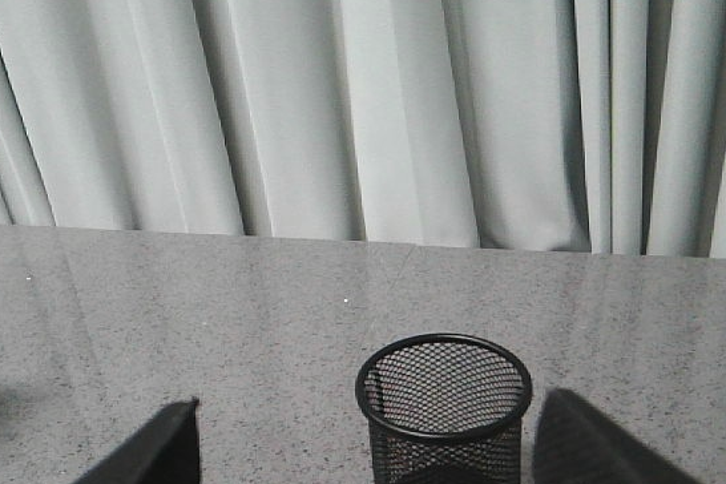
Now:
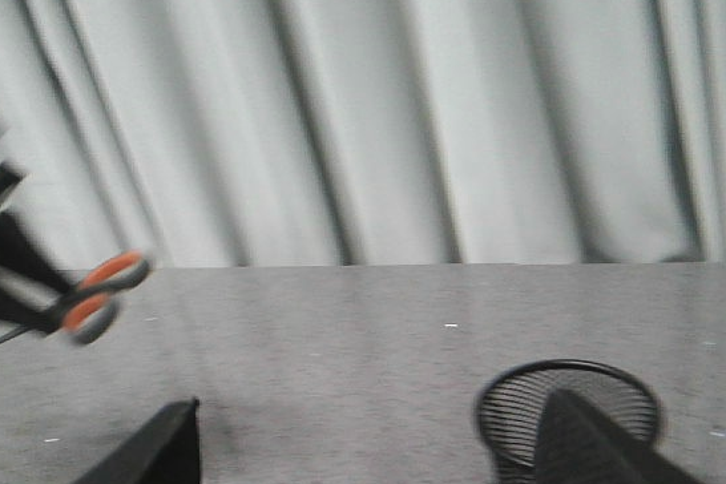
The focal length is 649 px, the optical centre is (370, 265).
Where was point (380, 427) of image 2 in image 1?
[264, 397]
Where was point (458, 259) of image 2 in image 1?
[358, 237]
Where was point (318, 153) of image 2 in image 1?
[222, 117]
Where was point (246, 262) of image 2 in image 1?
[139, 227]
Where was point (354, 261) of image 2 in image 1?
[253, 233]
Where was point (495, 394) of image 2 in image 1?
[378, 365]
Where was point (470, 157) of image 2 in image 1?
[375, 134]
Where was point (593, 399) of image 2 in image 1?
[469, 371]
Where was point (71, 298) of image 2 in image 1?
moved
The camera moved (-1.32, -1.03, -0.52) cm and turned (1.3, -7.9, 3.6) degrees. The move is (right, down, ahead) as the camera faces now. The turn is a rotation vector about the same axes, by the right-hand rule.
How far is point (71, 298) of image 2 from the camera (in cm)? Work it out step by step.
Match in image 1: it moved, so can't triangulate
Estimated depth ~ 43.2 cm
